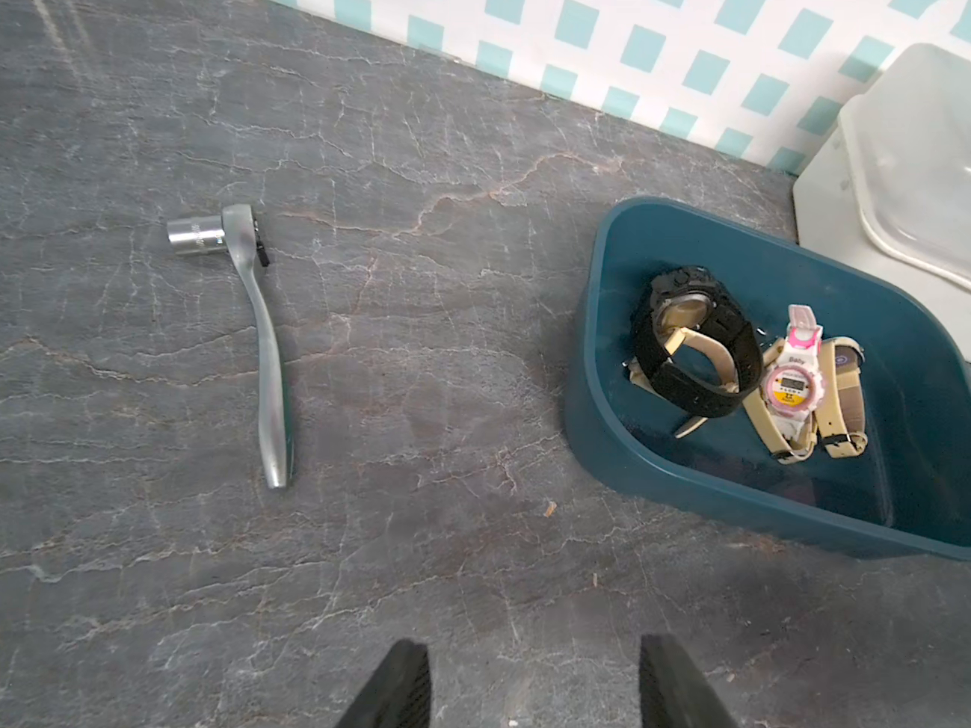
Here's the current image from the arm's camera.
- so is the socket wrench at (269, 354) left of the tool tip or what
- Yep.
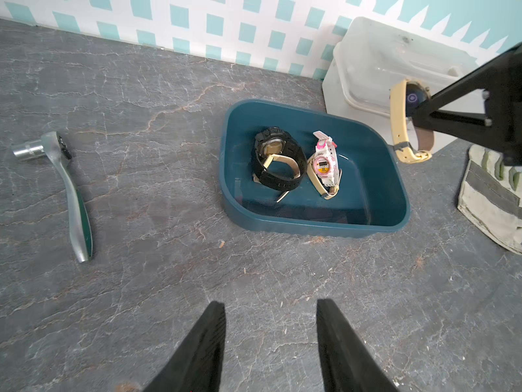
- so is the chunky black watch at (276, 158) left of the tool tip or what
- Nope.
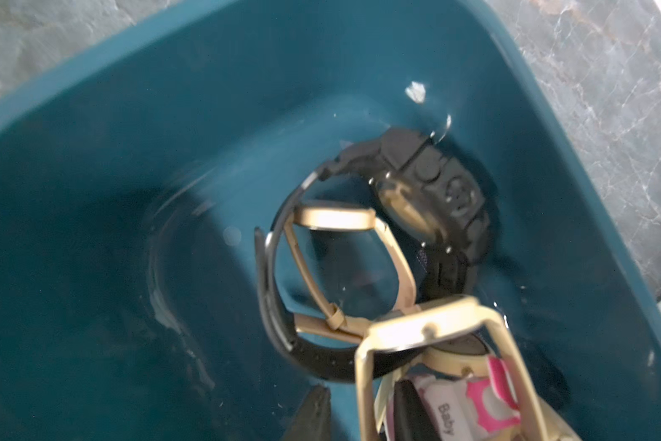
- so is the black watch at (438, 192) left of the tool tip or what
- Nope.
